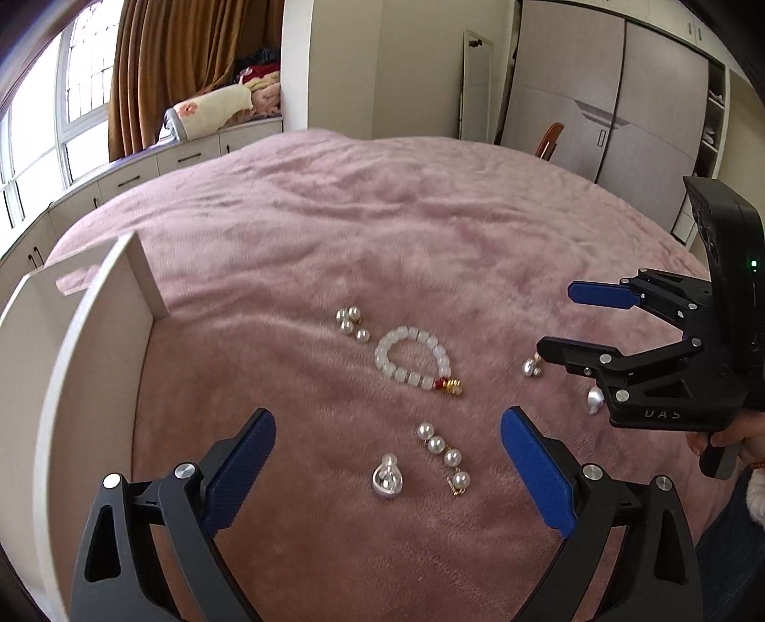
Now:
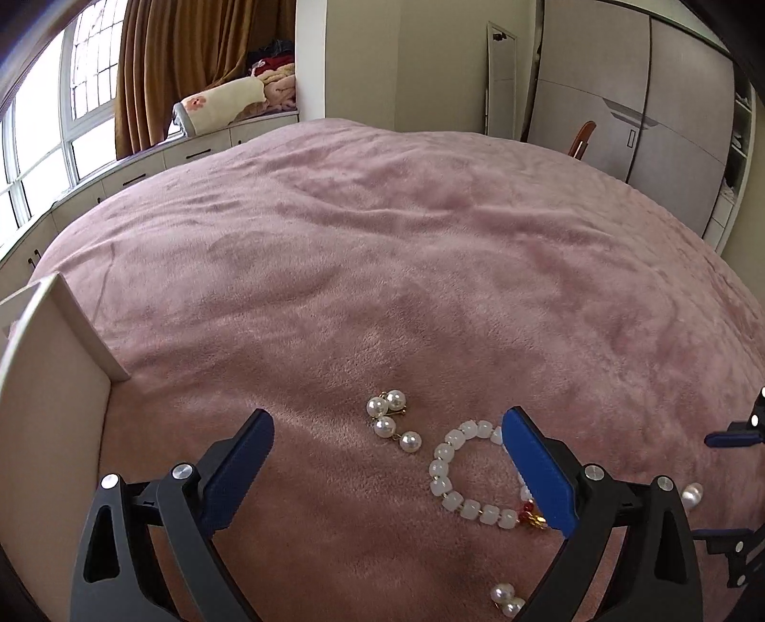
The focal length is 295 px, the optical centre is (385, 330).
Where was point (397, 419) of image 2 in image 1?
[355, 324]
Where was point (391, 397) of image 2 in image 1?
[351, 311]
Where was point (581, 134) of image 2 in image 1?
[548, 135]
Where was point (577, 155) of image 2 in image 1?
[544, 155]
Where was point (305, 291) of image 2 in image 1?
[297, 257]
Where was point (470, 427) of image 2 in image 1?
[403, 330]
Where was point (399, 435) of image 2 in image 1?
[356, 332]
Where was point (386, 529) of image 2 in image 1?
[345, 382]
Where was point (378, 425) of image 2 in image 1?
[342, 326]
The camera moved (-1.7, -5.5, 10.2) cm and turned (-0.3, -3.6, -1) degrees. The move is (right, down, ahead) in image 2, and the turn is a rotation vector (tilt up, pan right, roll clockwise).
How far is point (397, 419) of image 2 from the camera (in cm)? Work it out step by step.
Same point in image 1: (355, 324)
Lens distortion: small
With the camera's turn undone = (355, 324) rotated by (0.3, 3.6, 1) degrees = (374, 322)
Disparity in y = 322 − 419 = -97 px
Pixels from centre = 322 − 330 = -8 px
Depth = (focal length × move down − pixels from centre × move ahead) / disparity = (295 × (-5.5) − (-8) × 10.2) / (-97) = (-1622.5 − (-81.6)) / (-97) = -1540.9 / (-97) = 15.9 cm
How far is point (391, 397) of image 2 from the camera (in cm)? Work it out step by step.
Same point in image 1: (351, 311)
Lens distortion: small
With the camera's turn undone = (351, 311) rotated by (0.3, 3.6, 1) degrees = (370, 309)
Disparity in y = 309 − 397 = -88 px
Pixels from centre = 309 − 330 = -21 px
Depth = (focal length × move down − pixels from centre × move ahead) / disparity = (295 × (-5.5) − (-21) × 10.2) / (-88) = (-1622.5 − (-214.2)) / (-88) = -1408.3 / (-88) = 16.0 cm
